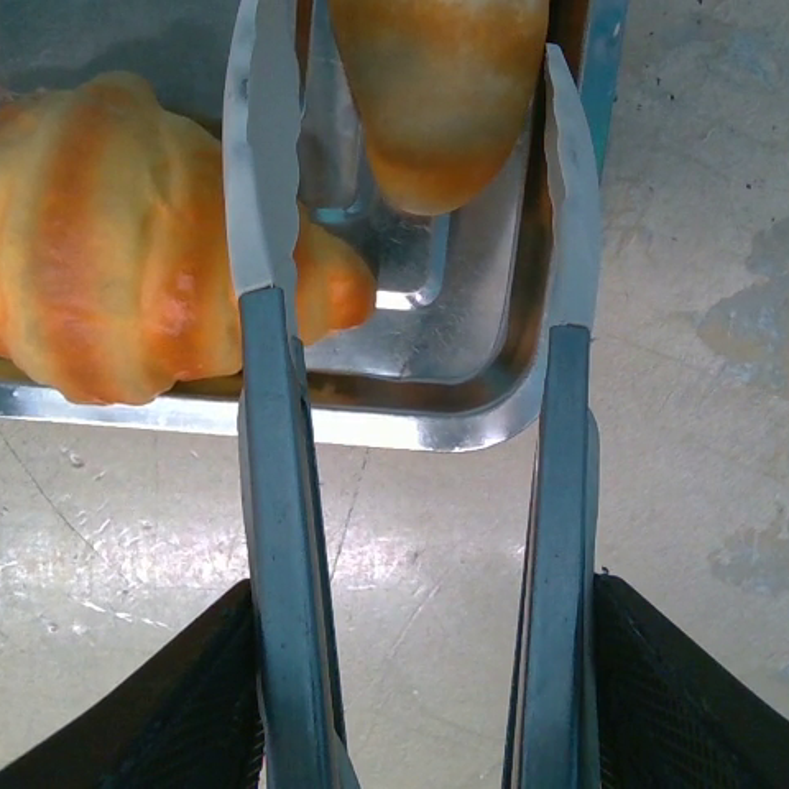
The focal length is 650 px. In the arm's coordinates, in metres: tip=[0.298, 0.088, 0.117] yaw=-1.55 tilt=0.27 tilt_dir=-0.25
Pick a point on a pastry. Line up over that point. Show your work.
Pastry: pixel (436, 99)
Spot straight below the gripper: (404, 422)
Error right in the image ≈ 0.009 m
Error up in the image ≈ 0.087 m
Image right, in the arm's axes = (cos(yaw), sin(yaw)) = (cos(-1.55), sin(-1.55)) = (0.021, -1.000)
Image up, in the arm's axes = (-sin(yaw), cos(yaw)) = (1.000, 0.021)
Move = error right × image right + error up × image up = 0.009 × (0.021, -1.000) + 0.087 × (1.000, 0.021) = (0.087, -0.007) m
Goal = tip + move = (0.298, 0.088) + (0.087, -0.007) = (0.385, 0.081) m
Distance to move = √(0.087² + (-0.007)²) = 0.087 m
Already lined up (within 0.02 m)? 0.087 ≥ 0.02, so no
